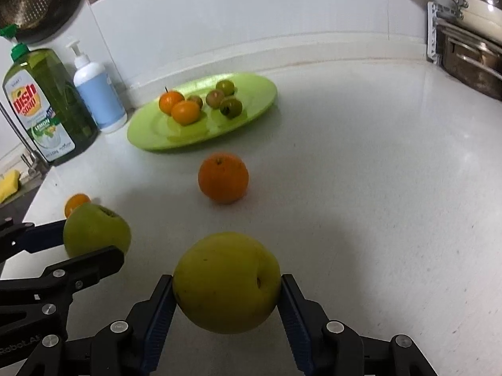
<question>After spinning the image a half circle, would the green plate near (153, 129) lie left or right of centre?</question>
<answer>right</answer>
<question>To get the green plate near (153, 129) more centred, should the arm rotate the camera a bit left?</question>
<answer>yes</answer>
